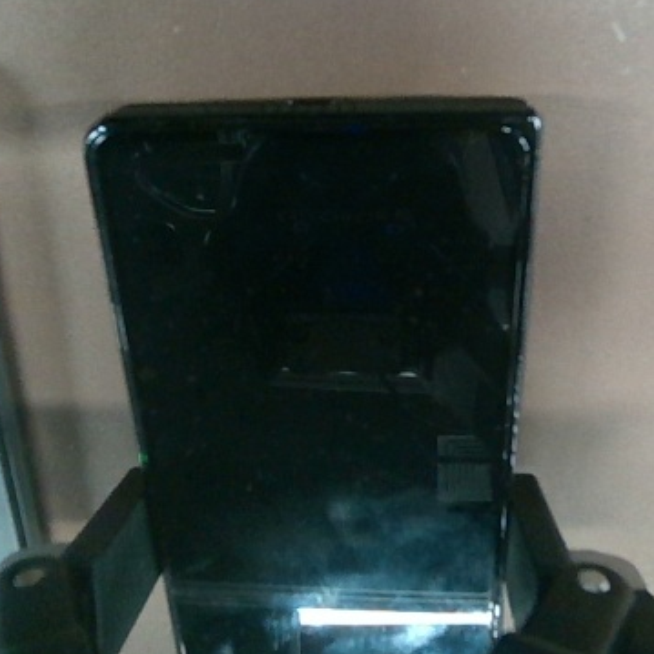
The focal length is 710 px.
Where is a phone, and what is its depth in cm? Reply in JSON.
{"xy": [317, 257], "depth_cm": 11.1}
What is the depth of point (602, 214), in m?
0.131
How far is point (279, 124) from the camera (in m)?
0.104
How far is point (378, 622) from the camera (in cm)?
13.9
